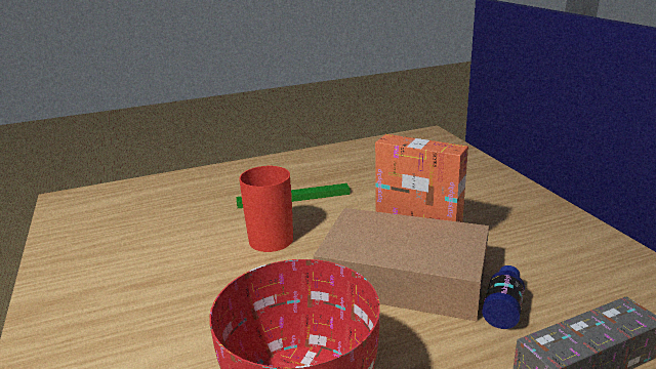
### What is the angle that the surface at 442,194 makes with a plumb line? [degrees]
0

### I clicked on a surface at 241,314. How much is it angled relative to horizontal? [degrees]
84

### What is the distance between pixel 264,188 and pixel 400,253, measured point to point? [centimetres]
24.6

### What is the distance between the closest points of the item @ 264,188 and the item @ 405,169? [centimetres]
14.5

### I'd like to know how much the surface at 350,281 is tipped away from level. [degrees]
89

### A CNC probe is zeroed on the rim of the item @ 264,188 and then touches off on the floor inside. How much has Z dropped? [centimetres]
12.3

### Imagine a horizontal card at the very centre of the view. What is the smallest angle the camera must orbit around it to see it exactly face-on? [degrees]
64

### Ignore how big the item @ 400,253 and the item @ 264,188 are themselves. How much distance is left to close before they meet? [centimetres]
8.8

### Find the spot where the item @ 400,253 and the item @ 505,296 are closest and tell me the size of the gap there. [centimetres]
0.6

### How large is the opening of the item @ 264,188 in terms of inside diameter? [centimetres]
8.2

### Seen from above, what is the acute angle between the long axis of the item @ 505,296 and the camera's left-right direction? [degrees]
67

